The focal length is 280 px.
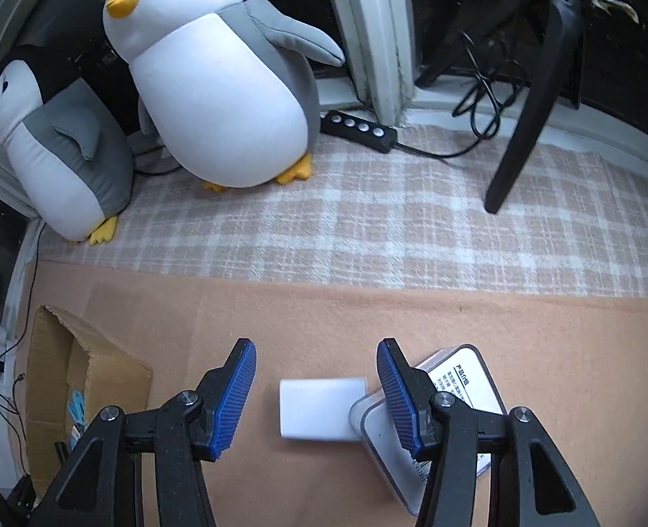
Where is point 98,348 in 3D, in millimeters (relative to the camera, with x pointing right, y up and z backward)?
(-161, -59, -144)

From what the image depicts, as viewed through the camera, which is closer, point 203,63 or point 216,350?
point 203,63

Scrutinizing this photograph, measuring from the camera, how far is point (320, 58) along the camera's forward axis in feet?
0.43

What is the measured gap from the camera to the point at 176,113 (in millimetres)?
143

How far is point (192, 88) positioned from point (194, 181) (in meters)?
0.14

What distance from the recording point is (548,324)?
0.13 meters

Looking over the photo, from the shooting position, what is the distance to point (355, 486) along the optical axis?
0.411 feet

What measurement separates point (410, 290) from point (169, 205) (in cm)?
24.2

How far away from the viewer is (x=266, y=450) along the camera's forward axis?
145 millimetres

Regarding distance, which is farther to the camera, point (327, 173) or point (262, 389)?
point (327, 173)

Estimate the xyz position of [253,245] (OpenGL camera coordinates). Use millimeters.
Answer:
(-53, 14, -205)

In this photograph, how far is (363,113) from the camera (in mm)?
228

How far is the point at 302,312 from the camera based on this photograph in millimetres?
175

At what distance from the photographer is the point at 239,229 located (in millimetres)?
216

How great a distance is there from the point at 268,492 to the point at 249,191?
0.23 m

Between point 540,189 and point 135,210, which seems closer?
point 540,189

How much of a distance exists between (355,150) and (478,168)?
0.339 ft

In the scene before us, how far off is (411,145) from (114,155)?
0.32 metres

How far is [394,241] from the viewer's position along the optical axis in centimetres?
18.1

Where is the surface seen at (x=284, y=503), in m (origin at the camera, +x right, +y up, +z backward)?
(-0.024, -0.152, -0.127)

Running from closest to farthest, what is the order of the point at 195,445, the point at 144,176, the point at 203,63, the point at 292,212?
the point at 195,445 → the point at 203,63 → the point at 292,212 → the point at 144,176

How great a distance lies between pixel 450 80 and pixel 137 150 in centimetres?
39.8

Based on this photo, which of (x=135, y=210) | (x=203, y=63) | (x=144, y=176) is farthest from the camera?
(x=144, y=176)
